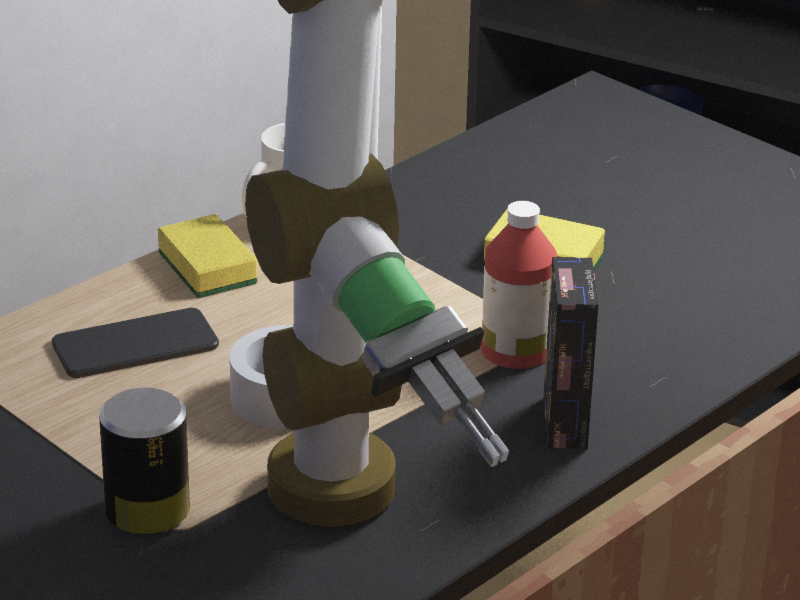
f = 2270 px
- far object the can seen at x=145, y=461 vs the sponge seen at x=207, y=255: the sponge
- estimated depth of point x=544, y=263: 2.2 m
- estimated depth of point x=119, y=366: 2.2 m
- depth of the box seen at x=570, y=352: 2.0 m
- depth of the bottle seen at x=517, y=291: 2.2 m
